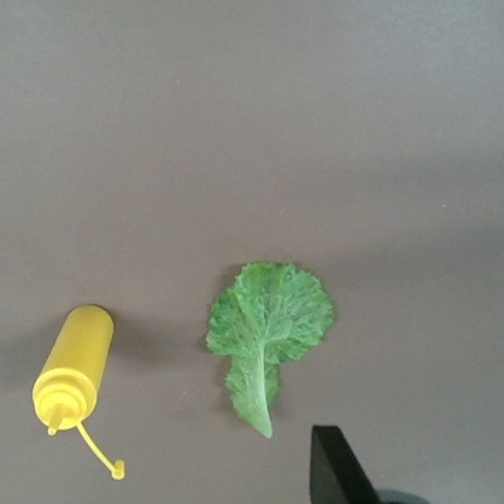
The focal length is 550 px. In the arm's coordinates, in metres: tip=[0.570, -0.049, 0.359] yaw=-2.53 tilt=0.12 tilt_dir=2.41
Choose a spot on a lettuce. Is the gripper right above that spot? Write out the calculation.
Lettuce: pixel (270, 318)
Spot straight below the gripper: (164, 214)
Error right in the image ≈ 0.099 m
Error up in the image ≈ -0.100 m
Image right, in the arm's axes = (cos(yaw), sin(yaw)) = (cos(-2.53), sin(-2.53)) = (-0.819, -0.574)
Image up, in the arm's axes = (-sin(yaw), cos(yaw)) = (0.574, -0.819)
Move = error right * image right + error up * image up = 0.099 * (-0.819, -0.574) + (-0.100) * (0.574, -0.819) = (-0.138, 0.025) m
Goal = tip + move = (0.570, -0.049) + (-0.138, 0.025) = (0.432, -0.024) m
Length of the move = sqrt((-0.138)^2 + 0.025^2) = 0.140 m
Lined up (within 0.02 m)? 0.140 >= 0.02, so no
